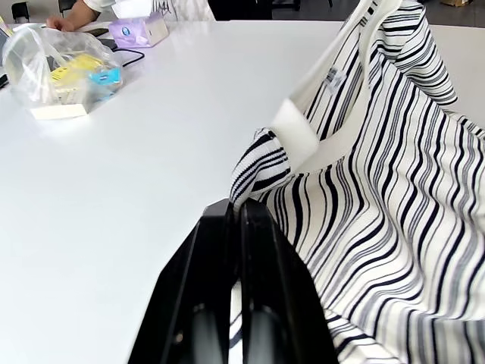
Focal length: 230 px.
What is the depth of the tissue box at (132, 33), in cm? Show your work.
Actual span ≈ 14.5 cm
Opposite edges: (113, 37), (166, 27)
Span in the image = √((166 - 113)² + (37 - 27)²) = 54 px
Distance from the camera = focal length × actual span / span in the image = 230 × 14.5 / 54 = 61.8 cm
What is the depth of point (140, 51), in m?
0.618
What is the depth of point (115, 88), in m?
0.460
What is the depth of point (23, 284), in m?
0.218
